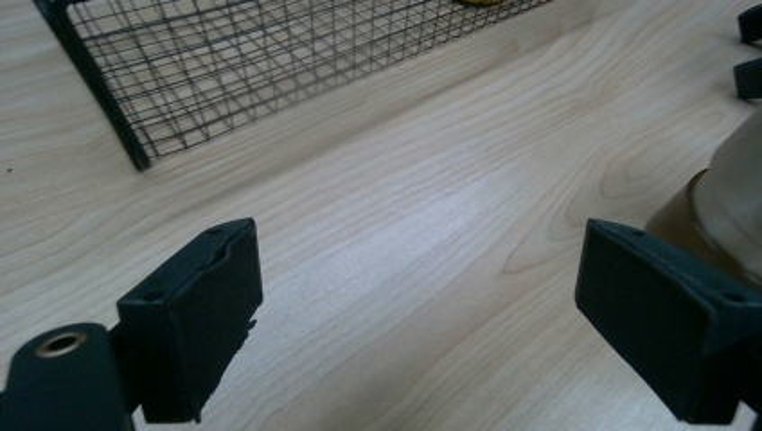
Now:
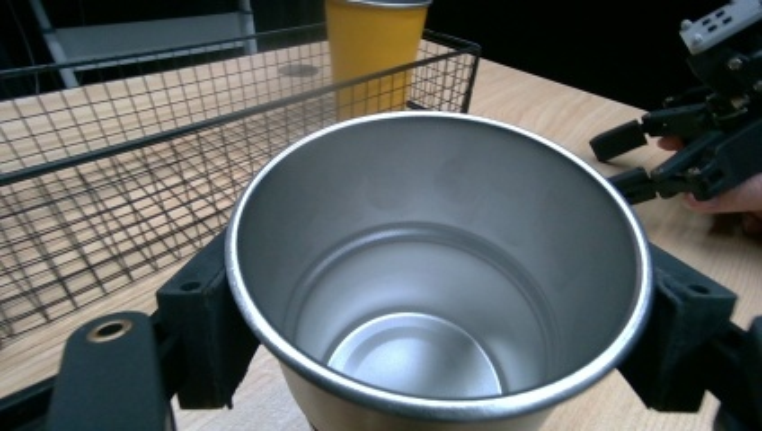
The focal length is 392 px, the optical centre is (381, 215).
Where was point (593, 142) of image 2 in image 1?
[744, 18]
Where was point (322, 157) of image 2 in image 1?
out of view
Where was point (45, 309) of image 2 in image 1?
[183, 136]
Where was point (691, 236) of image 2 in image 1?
out of view
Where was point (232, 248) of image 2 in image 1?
moved
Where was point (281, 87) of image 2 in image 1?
out of view
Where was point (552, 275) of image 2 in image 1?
out of view
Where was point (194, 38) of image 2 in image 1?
out of view
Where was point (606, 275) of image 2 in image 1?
out of view
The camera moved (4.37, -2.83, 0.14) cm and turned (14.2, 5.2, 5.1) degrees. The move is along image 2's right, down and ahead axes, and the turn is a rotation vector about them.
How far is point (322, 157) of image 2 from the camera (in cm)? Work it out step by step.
In image 1: out of view, so can't triangulate
Estimated depth: about 8.9 cm
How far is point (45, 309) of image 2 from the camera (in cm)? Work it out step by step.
In image 1: (183, 136)
Lens distortion: small
With the camera's turn undone = (183, 136) rotated by (-14.2, -5.2, -5.1) degrees = (137, 253)
Disparity in x = 137 - 45 = 92 px
Pixels from centre = 137 - 381 = -244 px
Depth = (focal length * move right - pixels from centre * move ahead) / disparity = (392 * 4.37 - (-244) * 0.14) / 92 = (1713.04 - (-34.16)) / 92 = 1747.2 / 92 = 19.0 cm
